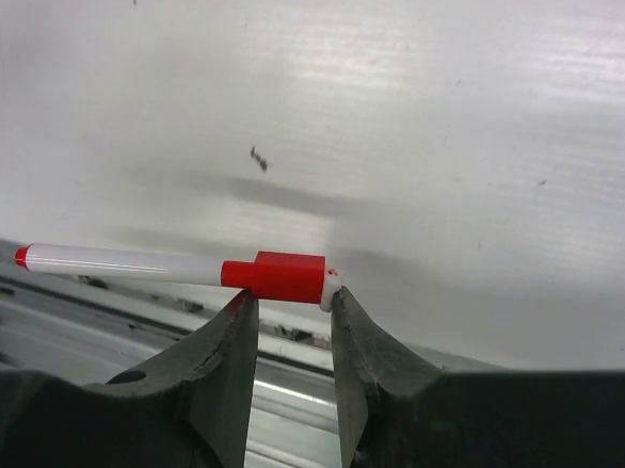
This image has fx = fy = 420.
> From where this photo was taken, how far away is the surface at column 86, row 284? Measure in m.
The range from the camera to the surface at column 86, row 284 is 0.244 meters.
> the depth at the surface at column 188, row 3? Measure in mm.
From the viewpoint of this photo, the surface at column 188, row 3 is 187 millimeters away.
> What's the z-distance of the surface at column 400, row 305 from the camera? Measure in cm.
Along the camera's viewing axis, the surface at column 400, row 305 is 18.7 centimeters out.
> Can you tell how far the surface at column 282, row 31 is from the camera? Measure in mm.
The distance from the camera to the surface at column 282, row 31 is 177 millimeters.
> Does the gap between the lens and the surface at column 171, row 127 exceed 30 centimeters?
no
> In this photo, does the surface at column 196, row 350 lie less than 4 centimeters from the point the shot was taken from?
no
